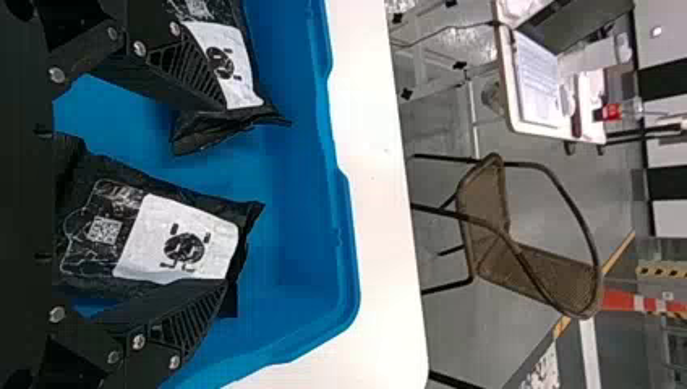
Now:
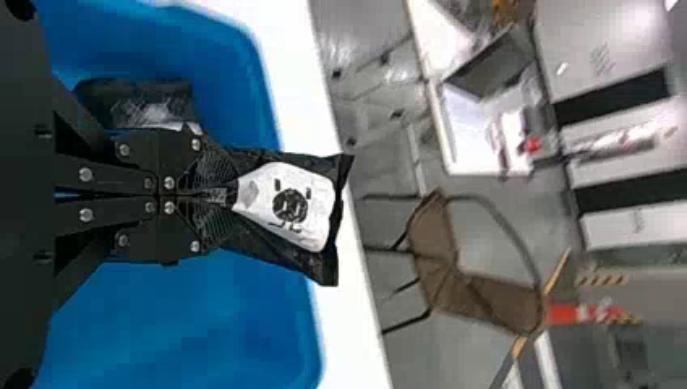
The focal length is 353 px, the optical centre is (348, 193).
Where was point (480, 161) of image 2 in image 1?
[549, 124]
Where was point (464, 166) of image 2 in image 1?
[530, 126]
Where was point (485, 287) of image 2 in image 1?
[536, 260]
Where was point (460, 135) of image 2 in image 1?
[530, 92]
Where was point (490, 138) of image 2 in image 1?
[562, 100]
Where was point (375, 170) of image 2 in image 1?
[428, 129]
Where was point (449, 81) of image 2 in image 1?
[523, 30]
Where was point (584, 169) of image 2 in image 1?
[666, 148]
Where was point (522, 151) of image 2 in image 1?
[597, 120]
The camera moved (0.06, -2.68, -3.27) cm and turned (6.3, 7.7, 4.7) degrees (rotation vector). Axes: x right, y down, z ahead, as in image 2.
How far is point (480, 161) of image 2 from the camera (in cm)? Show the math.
Same point in image 1: (549, 124)
Lens distortion: small
Without the rotation = (549, 124) rotated by (-6.3, -7.7, -4.7) degrees = (483, 154)
Disparity in y = 154 - 161 = -7 px, too small to triangulate
Estimated depth ~ 119.4 cm
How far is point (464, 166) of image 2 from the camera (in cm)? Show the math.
Same point in image 1: (530, 126)
Lens distortion: small
Without the rotation = (530, 126) rotated by (-6.3, -7.7, -4.7) degrees = (467, 156)
Disparity in y = 156 - 166 = -10 px
Pixels from centre = 156 - 193 = -37 px
Depth = (focal length * move down - pixels from centre * move ahead) / disparity = (353 * (-2.68) - (-37) * (-3.27)) / (-10) = (-946.04 - 120.99) / (-10) = -1067.03 / (-10) = 106.7 cm
